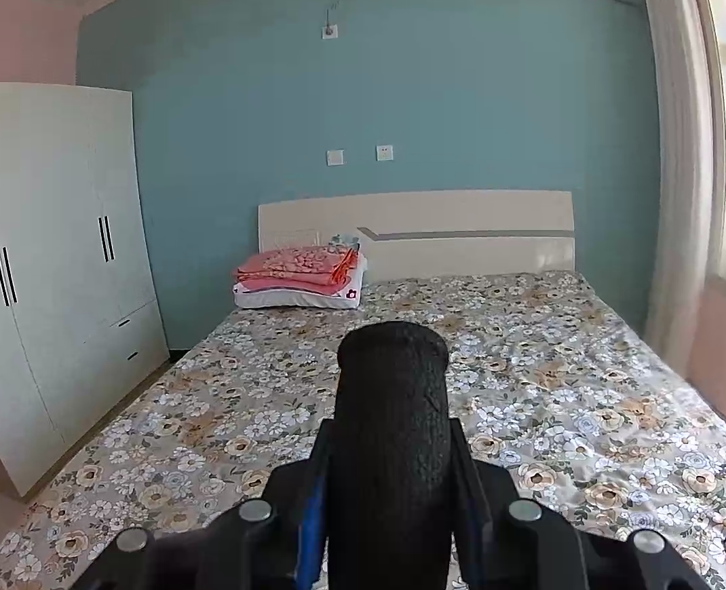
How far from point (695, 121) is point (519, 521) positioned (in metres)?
2.19

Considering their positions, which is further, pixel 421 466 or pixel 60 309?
pixel 60 309

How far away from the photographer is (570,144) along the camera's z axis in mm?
1989

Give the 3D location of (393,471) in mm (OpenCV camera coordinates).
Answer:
(6, 39, 85)

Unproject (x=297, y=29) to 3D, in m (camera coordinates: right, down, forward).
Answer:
(-0.407, -1.557, 2.058)

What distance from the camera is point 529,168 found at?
6.830 feet

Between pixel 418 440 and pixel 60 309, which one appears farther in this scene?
pixel 60 309

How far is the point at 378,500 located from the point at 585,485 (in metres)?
0.83

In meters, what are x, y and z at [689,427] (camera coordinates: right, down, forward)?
(0.820, 0.318, 0.768)

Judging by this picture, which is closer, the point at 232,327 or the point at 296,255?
the point at 232,327

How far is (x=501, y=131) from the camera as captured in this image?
2.06 metres

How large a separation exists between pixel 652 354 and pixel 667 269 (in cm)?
94.8

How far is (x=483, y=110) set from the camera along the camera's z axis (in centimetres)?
204.0

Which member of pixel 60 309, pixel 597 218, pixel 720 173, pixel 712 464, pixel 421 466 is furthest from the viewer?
pixel 597 218

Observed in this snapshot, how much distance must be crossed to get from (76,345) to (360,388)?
7.862ft

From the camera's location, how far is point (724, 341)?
1.39 meters

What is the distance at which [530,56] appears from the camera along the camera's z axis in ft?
6.21

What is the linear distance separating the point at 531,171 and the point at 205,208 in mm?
1946

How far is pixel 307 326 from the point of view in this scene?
1787mm

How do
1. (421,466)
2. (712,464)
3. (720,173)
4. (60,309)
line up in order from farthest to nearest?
(60,309) > (720,173) > (712,464) > (421,466)

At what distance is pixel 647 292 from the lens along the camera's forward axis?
209.2 cm

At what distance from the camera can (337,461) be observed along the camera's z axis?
9.2 cm

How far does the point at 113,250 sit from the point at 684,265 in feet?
10.47
